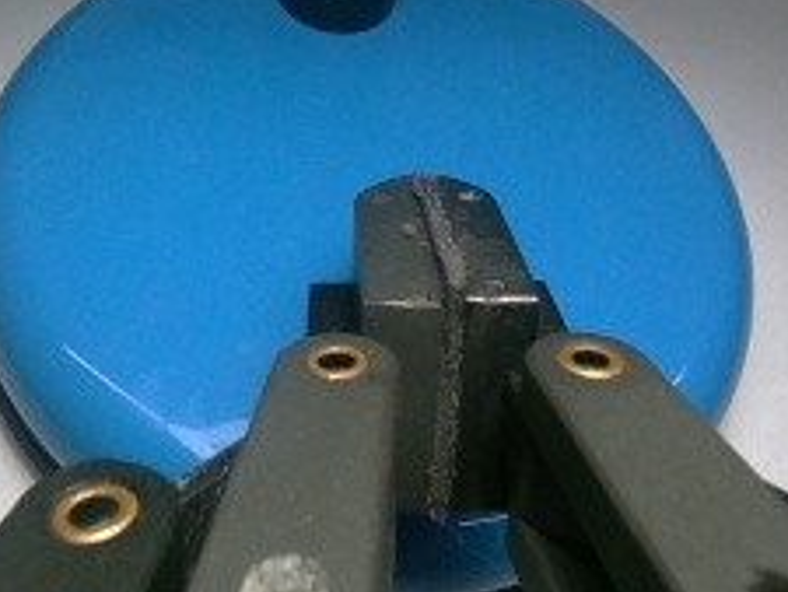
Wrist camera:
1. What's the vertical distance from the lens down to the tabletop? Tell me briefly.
The camera is at 5 in.
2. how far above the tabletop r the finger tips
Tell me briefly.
I'd estimate 1 in.
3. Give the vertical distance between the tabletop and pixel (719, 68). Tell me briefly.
Its height is 0 in.
